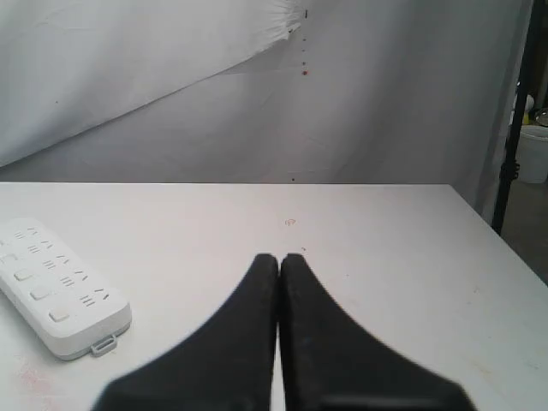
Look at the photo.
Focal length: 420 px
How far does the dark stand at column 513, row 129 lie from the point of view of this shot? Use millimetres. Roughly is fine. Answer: The range from the camera to the dark stand at column 513, row 129 is 681 mm.
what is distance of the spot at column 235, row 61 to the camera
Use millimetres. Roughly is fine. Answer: Along the camera's viewing axis, the spot at column 235, row 61 is 785 mm out.
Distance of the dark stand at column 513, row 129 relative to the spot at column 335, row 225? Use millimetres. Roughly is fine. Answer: The real-world distance between the spot at column 335, row 225 and the dark stand at column 513, row 129 is approximately 351 mm.
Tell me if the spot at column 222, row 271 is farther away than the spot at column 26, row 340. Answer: yes
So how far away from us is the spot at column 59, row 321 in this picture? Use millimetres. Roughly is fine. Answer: The spot at column 59, row 321 lies at roughly 363 mm from the camera.
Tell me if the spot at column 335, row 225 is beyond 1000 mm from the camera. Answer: no
